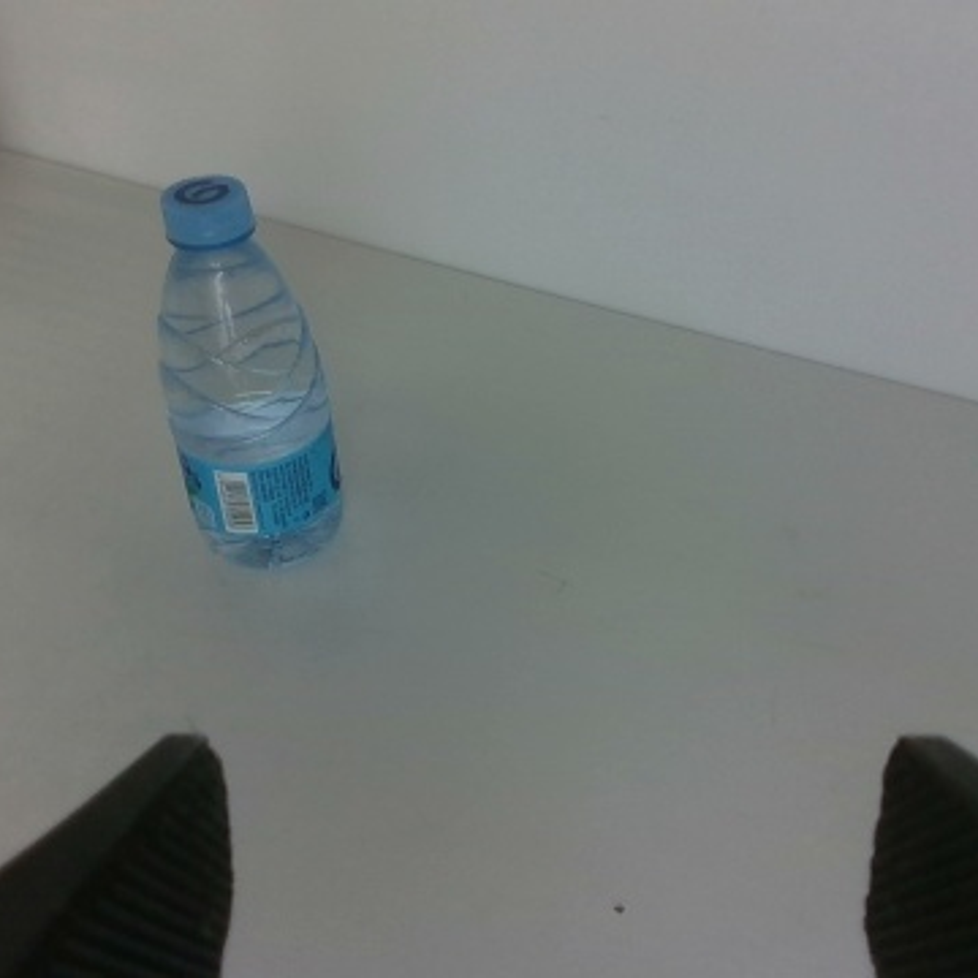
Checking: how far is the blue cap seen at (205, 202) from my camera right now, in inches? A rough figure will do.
17 inches
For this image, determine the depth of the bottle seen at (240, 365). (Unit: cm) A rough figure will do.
47 centimeters
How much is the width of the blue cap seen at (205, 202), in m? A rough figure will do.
0.03 meters
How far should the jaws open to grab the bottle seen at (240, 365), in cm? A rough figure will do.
6 centimeters
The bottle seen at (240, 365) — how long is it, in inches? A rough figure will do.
7 inches
